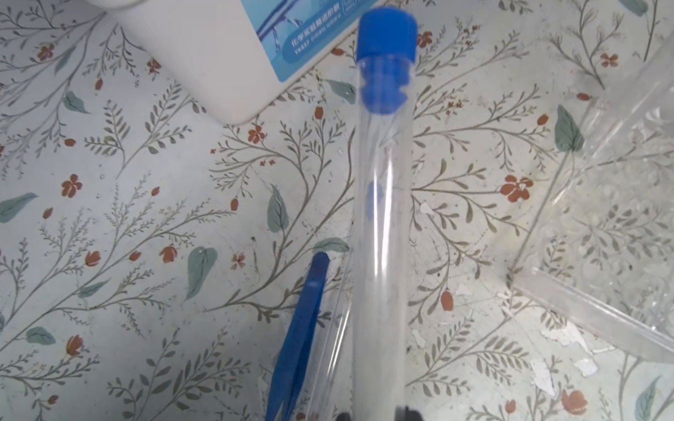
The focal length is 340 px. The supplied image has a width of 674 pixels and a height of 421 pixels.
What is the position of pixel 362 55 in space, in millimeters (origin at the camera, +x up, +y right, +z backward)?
(35, 7, -85)

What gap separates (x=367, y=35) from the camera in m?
0.083

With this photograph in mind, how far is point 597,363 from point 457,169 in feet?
0.425

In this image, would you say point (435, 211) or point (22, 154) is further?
point (22, 154)

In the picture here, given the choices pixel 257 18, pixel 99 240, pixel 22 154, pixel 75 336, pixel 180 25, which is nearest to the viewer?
pixel 180 25

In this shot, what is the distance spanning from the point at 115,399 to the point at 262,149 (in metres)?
0.172

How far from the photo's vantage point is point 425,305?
0.189 m

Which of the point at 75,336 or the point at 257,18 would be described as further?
the point at 75,336

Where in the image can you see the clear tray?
(650, 235)

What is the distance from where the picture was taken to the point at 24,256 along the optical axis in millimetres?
263

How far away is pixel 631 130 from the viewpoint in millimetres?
194

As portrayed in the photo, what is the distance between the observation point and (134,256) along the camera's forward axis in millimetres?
243

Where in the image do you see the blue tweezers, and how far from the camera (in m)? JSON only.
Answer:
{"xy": [296, 355], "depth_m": 0.181}

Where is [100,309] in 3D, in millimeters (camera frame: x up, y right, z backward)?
(-62, -152, -236)

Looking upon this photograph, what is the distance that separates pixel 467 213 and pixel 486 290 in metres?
0.045

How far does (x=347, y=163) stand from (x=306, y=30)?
0.082 meters

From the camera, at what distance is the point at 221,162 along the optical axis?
0.254 meters

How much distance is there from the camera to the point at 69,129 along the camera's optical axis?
295 millimetres

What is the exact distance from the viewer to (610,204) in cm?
18.3
